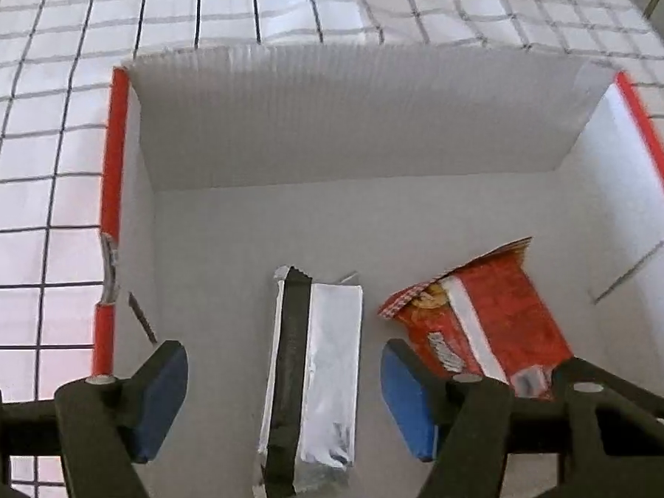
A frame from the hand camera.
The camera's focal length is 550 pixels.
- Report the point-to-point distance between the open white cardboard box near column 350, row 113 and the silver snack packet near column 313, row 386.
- A string stretched from the open white cardboard box near column 350, row 113 to the silver snack packet near column 313, row 386 would measure 141mm.
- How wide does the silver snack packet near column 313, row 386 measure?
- The silver snack packet near column 313, row 386 measures 43mm across.
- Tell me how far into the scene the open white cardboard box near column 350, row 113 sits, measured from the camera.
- The open white cardboard box near column 350, row 113 has a depth from the camera of 287mm.
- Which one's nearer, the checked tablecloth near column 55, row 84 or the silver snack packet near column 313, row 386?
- Of the checked tablecloth near column 55, row 84 and the silver snack packet near column 313, row 386, the camera is closer to the silver snack packet.
